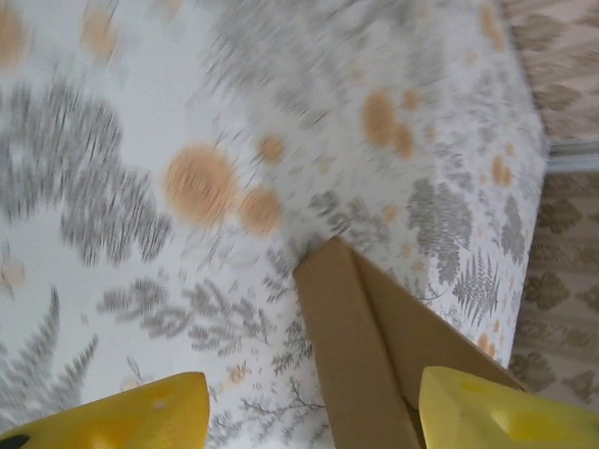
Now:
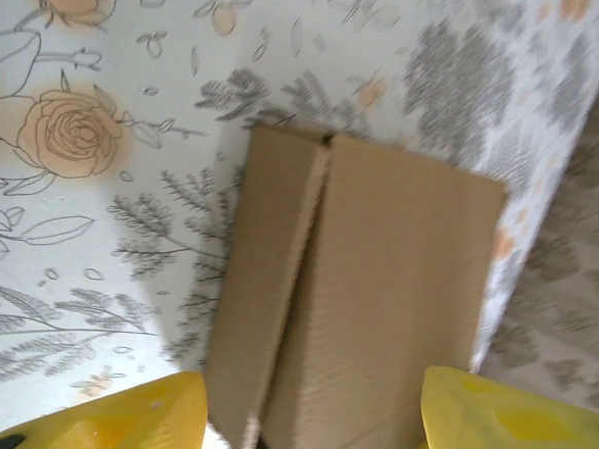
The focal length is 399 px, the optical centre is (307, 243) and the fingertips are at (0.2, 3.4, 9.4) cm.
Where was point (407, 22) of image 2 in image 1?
[406, 176]
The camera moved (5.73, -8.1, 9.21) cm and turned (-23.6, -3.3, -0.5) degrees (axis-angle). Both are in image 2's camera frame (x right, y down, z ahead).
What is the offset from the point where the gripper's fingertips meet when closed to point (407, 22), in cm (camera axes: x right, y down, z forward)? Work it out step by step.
In image 1: (406, 176)
Lens distortion: small
Without the rotation = (406, 176) rotated by (23.6, 3.3, 0.5) degrees = (453, -20)
Shift in x = 453 - 407 = 46 px
Pixels from centre = 453 - 307 = 146 px
Depth = (focal length · move right - pixels from centre · move ahead) / shift = (399 · 5.73 - 146 · 9.21) / 46 = (2286.27 - 1344.66) / 46 = 941.61 / 46 = 20.5 cm
Right of the camera ≈ 5.2 cm
Down from the camera ≈ -11.5 cm
From the fingertips = (right, down, depth) - fingertips = (5.2, -11.5, 20.5) - (0.2, 3.4, 9.4) = (5.0, -14.9, 11.1) cm
If I closed now, would that point be between the fingertips? no
